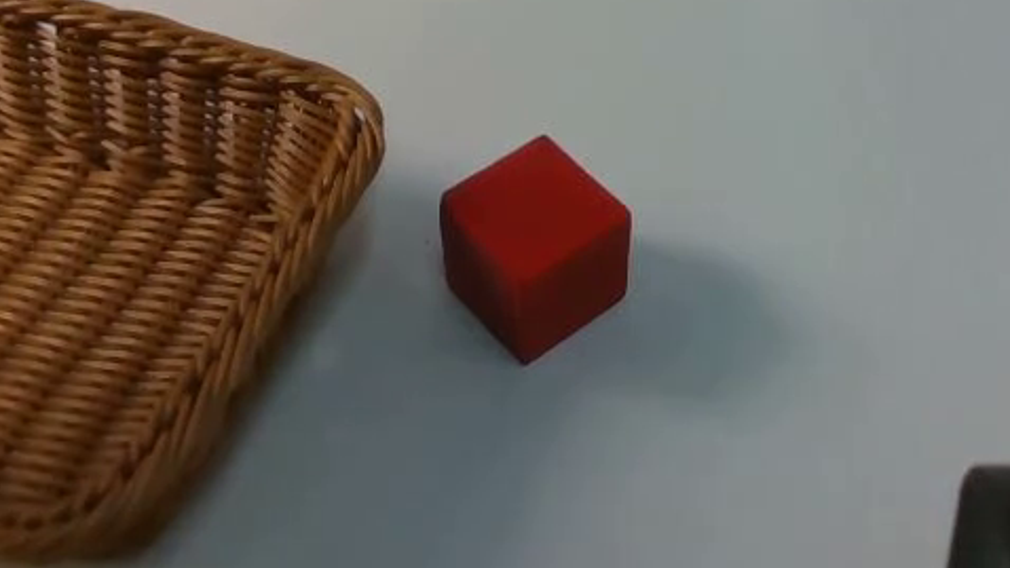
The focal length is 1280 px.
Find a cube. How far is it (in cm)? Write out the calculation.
Position in the image: (535, 248)
Edge pixels: (483, 169), (590, 321)
Apparent span = √((590 - 483)² + (321 - 169)²) = 186 px
Physical span ≈ 7.0 cm
Depth = focal length · physical span / apparent span = 1280 · 7.0 / 186 = 48.2 cm
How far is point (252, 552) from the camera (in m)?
0.422
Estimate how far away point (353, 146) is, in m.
0.457
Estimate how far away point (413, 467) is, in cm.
44.2
